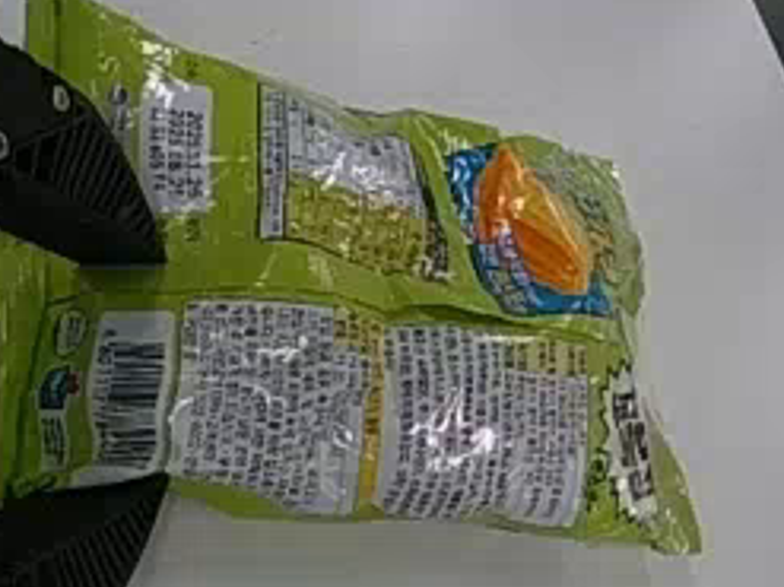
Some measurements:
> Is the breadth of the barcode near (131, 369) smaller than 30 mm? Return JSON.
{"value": true}
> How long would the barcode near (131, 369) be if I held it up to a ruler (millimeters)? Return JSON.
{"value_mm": 30}
